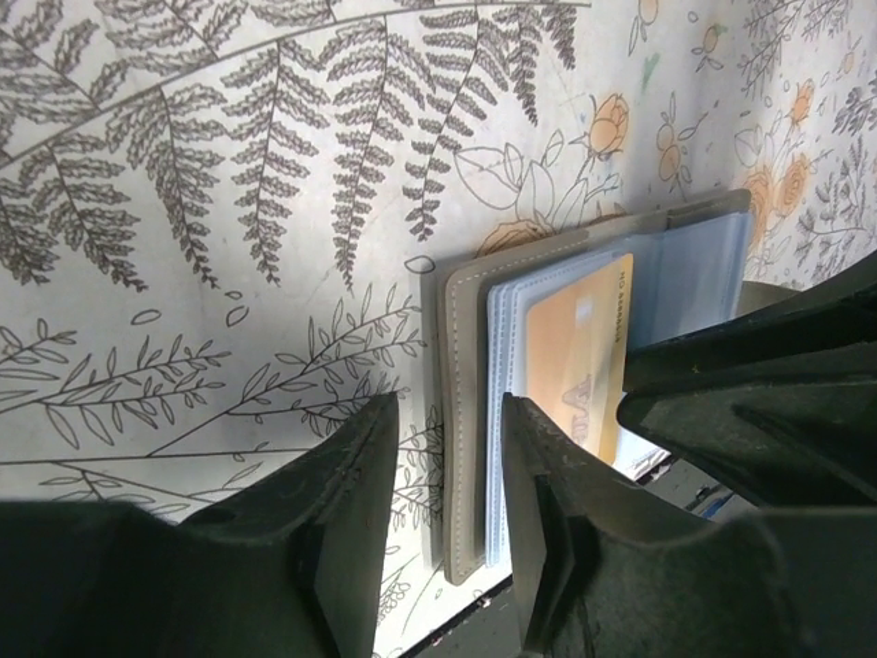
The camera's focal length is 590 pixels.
remaining end effector advance to the floral cloth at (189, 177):
0.7 cm.
hand lateral shift for the gold-tan card:
Right by 3.7 cm.
the gold-tan card depth along approach from the jaw tips:
3.5 cm.
gripper lateral delta to the floral cloth:
Left by 4.6 cm.
